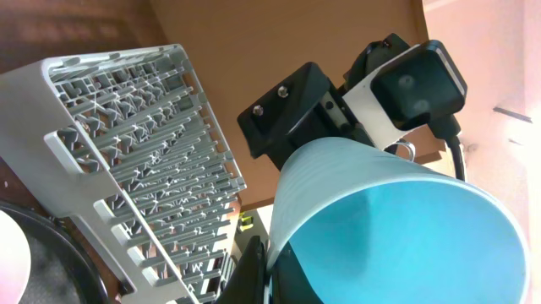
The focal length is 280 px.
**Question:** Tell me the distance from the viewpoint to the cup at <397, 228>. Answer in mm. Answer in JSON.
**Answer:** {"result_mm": 136}

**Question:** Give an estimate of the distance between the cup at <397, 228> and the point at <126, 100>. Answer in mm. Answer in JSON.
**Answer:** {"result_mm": 559}

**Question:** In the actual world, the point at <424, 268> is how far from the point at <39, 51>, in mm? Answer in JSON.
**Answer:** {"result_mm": 544}

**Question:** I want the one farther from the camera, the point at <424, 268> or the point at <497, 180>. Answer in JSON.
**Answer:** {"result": "point at <497, 180>"}

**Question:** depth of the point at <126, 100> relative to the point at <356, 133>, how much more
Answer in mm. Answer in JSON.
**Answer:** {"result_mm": 356}

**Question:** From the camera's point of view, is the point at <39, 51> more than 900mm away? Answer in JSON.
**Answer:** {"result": false}

